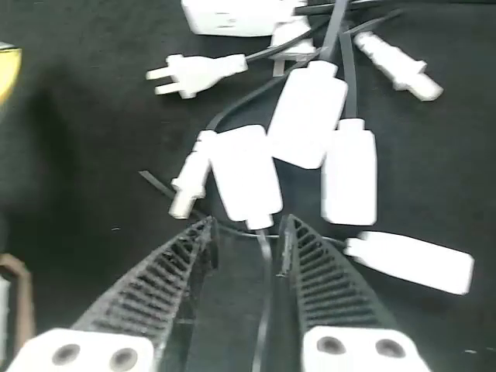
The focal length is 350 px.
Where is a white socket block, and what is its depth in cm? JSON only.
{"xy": [244, 179], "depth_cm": 18.9}
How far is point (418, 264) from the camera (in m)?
0.174
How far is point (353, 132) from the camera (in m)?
0.184
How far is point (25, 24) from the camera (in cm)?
21.9
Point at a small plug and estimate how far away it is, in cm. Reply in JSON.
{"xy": [396, 57], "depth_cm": 18.9}
